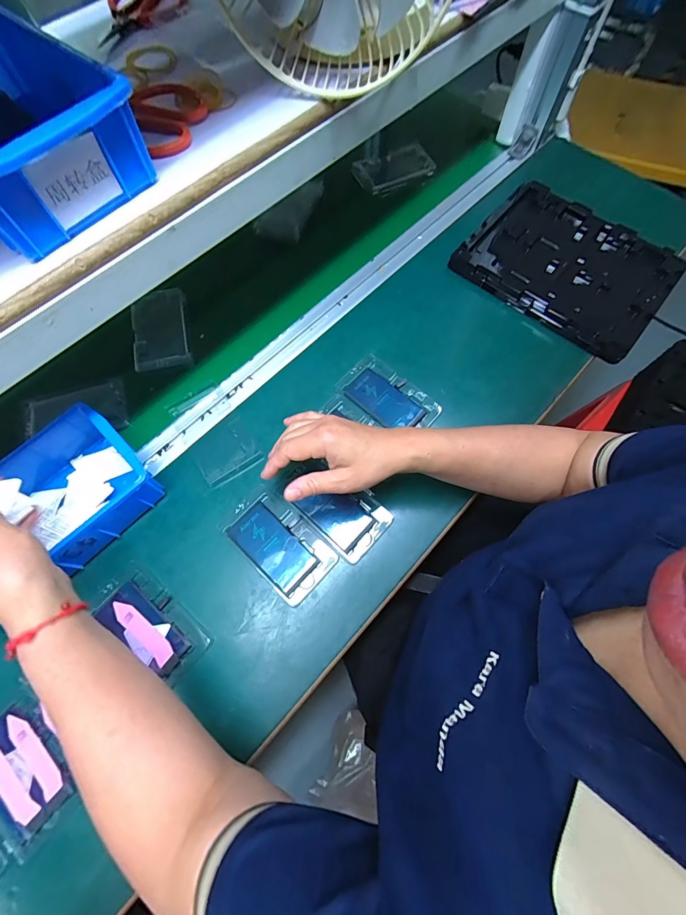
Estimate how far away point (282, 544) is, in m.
0.425
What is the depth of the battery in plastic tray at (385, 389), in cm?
49.4
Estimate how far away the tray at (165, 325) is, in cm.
52.1
